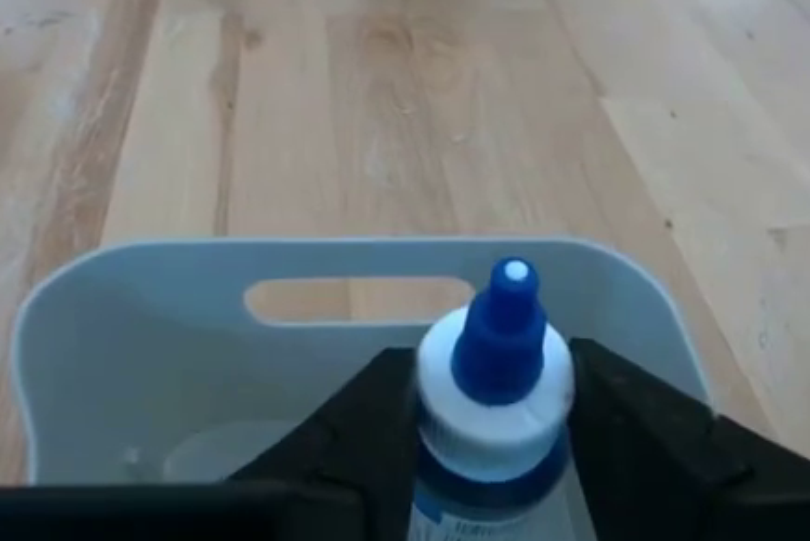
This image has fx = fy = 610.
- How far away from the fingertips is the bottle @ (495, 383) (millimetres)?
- approx 22 millimetres
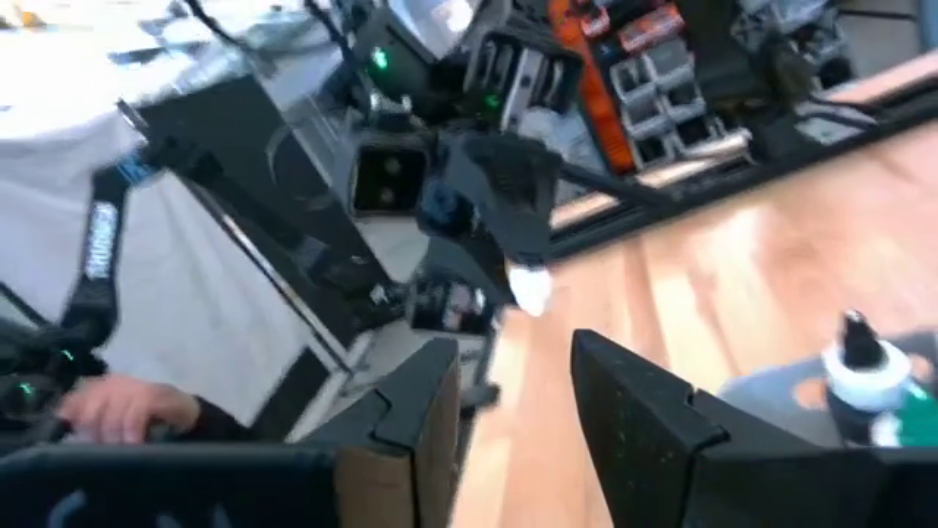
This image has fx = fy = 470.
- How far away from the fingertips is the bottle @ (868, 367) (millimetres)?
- approx 177 millimetres
